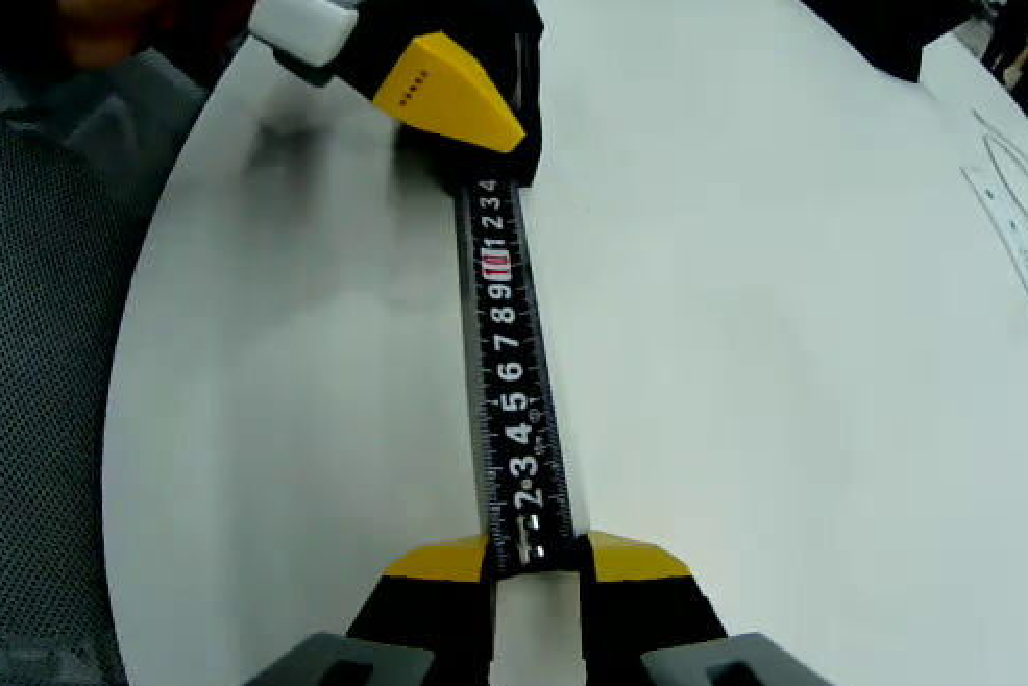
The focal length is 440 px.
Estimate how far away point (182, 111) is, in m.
0.226
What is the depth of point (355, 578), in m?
0.118
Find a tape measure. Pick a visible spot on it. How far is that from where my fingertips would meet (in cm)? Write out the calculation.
Where the fingertips would meet: at (537, 530), depth ≈ 12.5 cm
Tape measure: at (518, 451), depth ≈ 11.9 cm
Ahead = object depth - fingertip depth = 11.9 - 12.5 = -0.6 cm
Right of the fingertips ≈ -0.6 cm
Down from the fingertips ≈ -2.8 cm
Distance = √(ahead² + right² + down²) = √((-0.6)² + (-0.6)² + (-2.8)²) = 2.9 cm
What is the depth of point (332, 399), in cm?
14.4
